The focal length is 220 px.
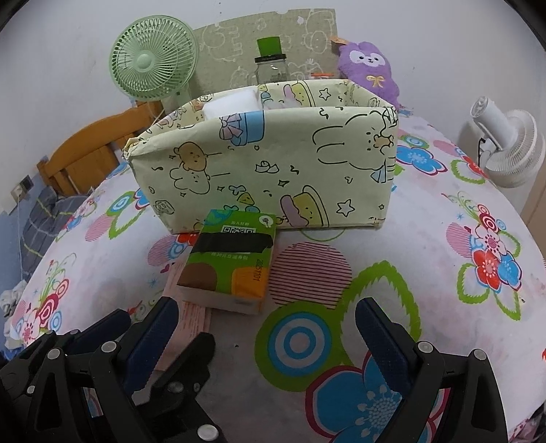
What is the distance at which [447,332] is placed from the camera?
9.5 cm

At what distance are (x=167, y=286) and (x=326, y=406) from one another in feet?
0.44

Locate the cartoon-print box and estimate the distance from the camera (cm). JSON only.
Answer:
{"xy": [268, 170], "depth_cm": 14.3}

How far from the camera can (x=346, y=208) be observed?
0.515 feet

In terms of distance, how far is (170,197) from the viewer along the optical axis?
0.16m

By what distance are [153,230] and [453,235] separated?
11.48 inches

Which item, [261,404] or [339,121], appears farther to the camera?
[339,121]

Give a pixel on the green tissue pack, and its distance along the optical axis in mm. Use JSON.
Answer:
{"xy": [230, 264], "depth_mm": 127}

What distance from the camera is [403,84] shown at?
482 millimetres

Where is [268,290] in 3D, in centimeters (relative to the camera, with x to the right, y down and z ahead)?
(-0.3, 4.6, 14.4)

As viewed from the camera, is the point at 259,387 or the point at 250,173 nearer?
the point at 259,387

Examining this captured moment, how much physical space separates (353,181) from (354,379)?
0.399 feet

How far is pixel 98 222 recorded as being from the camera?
25.5 cm

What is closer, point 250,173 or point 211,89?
point 250,173

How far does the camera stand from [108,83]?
511 mm

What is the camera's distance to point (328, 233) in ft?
0.57

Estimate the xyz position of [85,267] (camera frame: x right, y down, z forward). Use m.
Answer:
(-0.218, 0.049, 0.190)

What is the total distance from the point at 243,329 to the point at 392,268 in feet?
0.36

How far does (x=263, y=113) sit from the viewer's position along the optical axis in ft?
0.38
